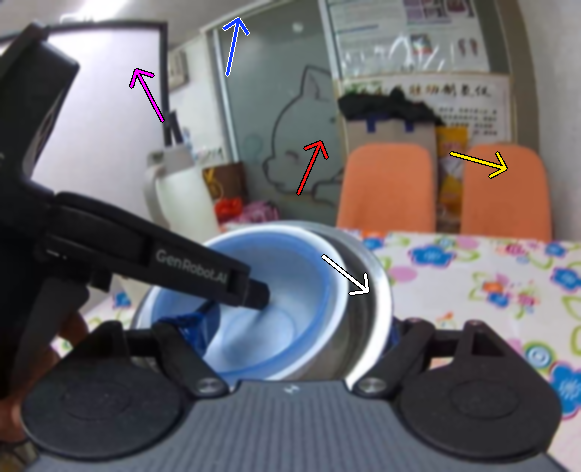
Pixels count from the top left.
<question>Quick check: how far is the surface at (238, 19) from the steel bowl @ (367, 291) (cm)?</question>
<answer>197.9 cm</answer>
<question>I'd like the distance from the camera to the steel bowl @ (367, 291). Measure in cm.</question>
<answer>11.7 cm</answer>
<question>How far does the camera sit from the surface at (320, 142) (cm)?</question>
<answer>156.6 cm</answer>
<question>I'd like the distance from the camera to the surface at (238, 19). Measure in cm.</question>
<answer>140.4 cm</answer>
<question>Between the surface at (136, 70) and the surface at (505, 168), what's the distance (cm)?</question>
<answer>122.1 cm</answer>
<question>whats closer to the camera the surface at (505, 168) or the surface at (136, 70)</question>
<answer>the surface at (136, 70)</answer>
